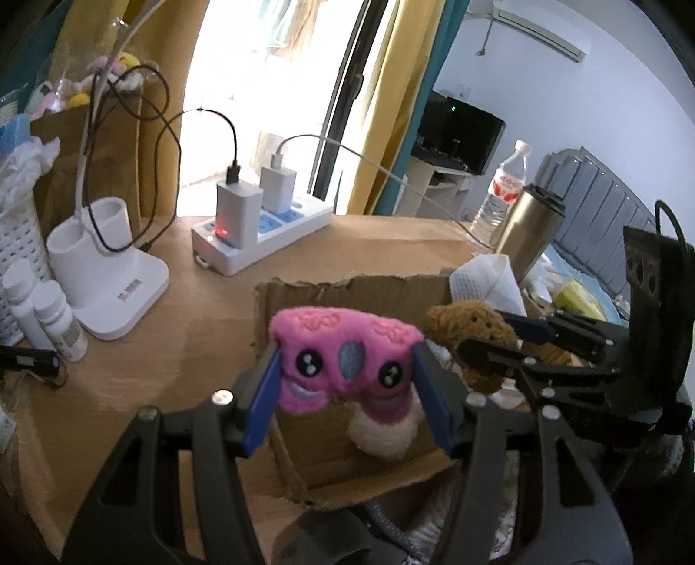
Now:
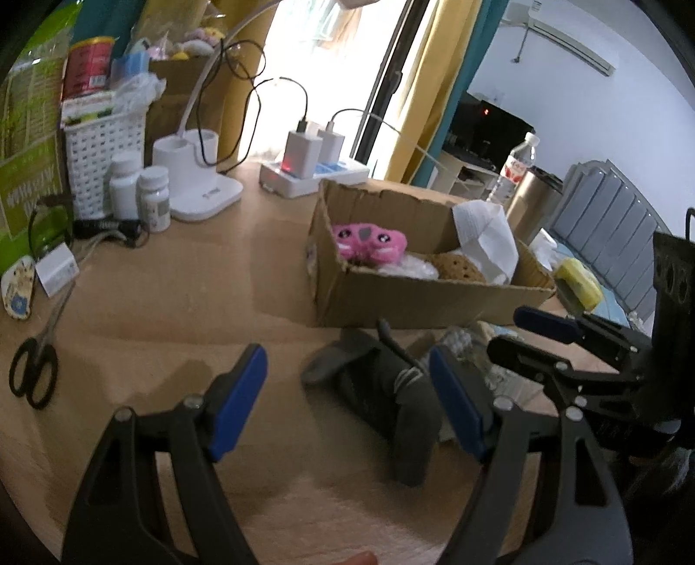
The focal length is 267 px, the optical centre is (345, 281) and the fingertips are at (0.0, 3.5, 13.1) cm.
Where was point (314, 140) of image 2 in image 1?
[250, 195]
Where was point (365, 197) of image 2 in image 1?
[326, 292]
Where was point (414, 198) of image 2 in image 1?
[397, 279]
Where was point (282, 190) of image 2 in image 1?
[220, 265]
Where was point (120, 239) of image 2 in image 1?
[38, 381]
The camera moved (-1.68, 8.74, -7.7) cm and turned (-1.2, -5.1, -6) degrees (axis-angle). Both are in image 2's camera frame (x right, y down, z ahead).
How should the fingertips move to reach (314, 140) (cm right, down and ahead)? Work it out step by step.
In image 1: (250, 195)
Lens distortion: too large to triangulate
Estimated depth ≈ 29.5 cm
Right of the camera ≈ -3.9 cm
Down from the camera ≈ -17.4 cm
From the fingertips = (right, down, depth) − fingertips = (-3.9, -17.4, 29.5) − (0.0, 3.5, 13.1) = (-3.9, -20.9, 16.4) cm
If I closed now, would that point be between the fingertips? no
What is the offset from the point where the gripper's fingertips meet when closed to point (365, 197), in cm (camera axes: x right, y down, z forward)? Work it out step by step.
In image 1: (326, 292)
Lens distortion: small
Without the rotation = (326, 292) rotated by (1.2, 5.1, 6) degrees = (349, 286)
Disparity in y = 286 − 197 = 89 px
Pixels from centre = 286 − 281 = 5 px
Depth = (focal length × move down − pixels from centre × move ahead) / disparity = (267 × 8.74 − 5 × (-7.7)) / 89 = (2333.58 − (-38.5)) / 89 = 2372.08 / 89 = 26.7 cm
Right of the camera ≈ 2.0 cm
Down from the camera ≈ -8.7 cm
From the fingertips = (right, down, depth) − fingertips = (2.0, -8.7, 26.7) − (0.0, 3.5, 13.1) = (2.0, -12.2, 13.6) cm
If I closed now, would that point be between the fingertips? no
